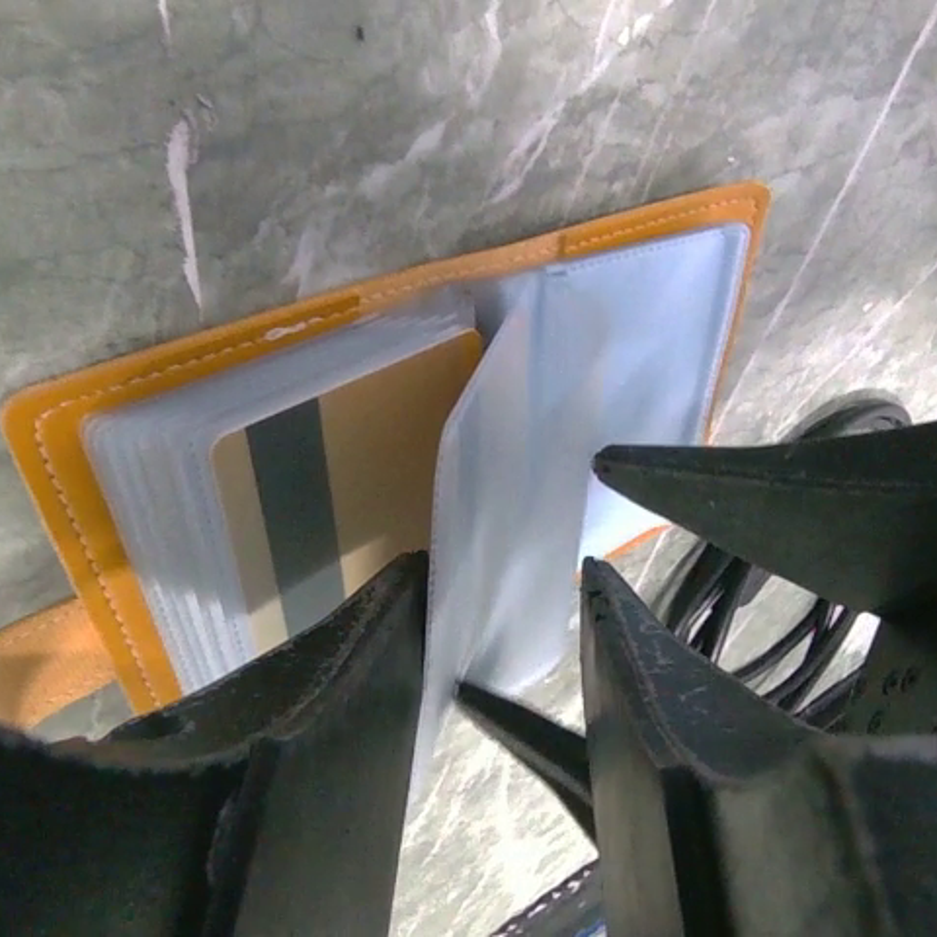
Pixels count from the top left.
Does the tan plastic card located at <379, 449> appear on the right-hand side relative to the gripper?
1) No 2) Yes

1) No

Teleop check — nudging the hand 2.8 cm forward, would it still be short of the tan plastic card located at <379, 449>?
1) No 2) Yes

1) No

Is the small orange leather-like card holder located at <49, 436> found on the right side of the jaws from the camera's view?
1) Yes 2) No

2) No

